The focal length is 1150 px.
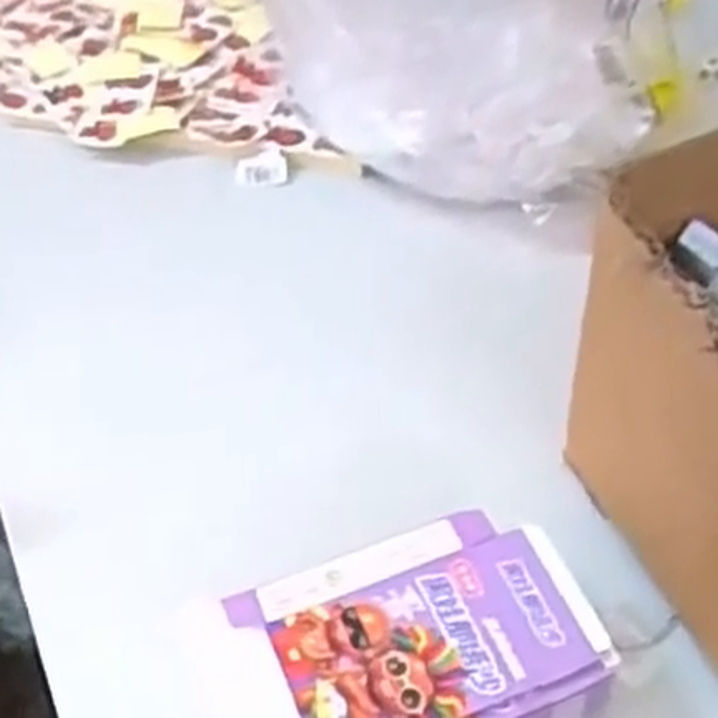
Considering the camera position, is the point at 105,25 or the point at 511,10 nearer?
the point at 511,10

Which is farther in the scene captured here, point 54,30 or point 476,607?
point 54,30

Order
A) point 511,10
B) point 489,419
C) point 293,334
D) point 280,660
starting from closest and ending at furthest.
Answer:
point 280,660 → point 511,10 → point 489,419 → point 293,334

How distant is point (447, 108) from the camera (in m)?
0.66

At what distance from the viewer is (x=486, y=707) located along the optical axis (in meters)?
0.43

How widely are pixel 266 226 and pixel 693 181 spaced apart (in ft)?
1.13

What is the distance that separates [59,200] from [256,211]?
134mm

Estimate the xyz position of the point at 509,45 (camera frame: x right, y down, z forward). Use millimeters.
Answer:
(83, -172, 643)

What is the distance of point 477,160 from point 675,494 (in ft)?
0.93

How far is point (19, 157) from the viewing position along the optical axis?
751 mm

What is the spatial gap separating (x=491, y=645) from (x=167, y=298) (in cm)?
43.9

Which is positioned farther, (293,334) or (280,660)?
(293,334)

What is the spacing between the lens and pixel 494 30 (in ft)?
2.11

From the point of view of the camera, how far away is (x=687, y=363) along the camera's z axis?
0.40 metres

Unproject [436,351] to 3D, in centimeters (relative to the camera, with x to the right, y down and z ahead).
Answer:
(4.9, -0.5, 73.3)

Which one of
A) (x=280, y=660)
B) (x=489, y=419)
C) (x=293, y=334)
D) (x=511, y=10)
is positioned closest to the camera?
(x=280, y=660)

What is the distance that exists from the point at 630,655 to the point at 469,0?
1.192 feet

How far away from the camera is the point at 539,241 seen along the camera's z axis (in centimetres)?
66.2

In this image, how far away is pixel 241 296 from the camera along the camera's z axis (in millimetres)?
789

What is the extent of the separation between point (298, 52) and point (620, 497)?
32.9cm

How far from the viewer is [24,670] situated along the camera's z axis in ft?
3.91

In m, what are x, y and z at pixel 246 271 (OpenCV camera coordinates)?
(-0.076, -0.059, 0.779)

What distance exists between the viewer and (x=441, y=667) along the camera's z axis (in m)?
0.44
